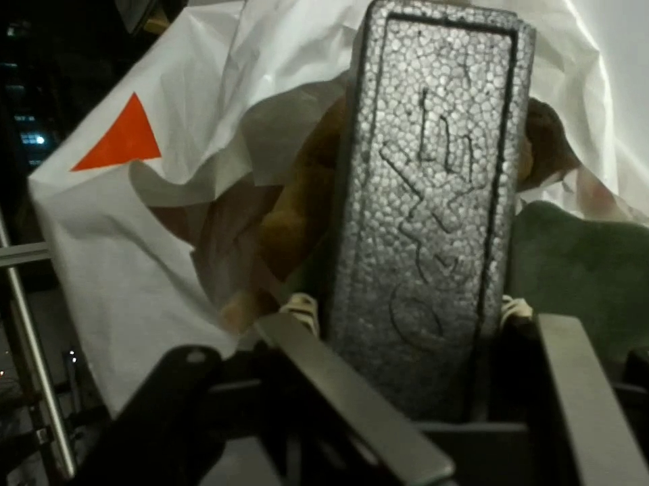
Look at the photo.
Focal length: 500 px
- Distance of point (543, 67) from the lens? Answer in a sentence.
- Point (543, 67) appears at a camera distance of 204 millimetres.
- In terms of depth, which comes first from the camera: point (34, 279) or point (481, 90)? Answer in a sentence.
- Comparing point (34, 279) and point (481, 90), the smaller distance from the camera belongs to point (481, 90).
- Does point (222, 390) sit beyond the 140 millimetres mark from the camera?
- no
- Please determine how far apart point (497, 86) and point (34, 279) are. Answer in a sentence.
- The Euclidean distance from point (497, 86) to point (34, 279) measures 1740 millimetres.
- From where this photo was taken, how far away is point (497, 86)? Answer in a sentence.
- Point (497, 86) appears at a camera distance of 135 millimetres.
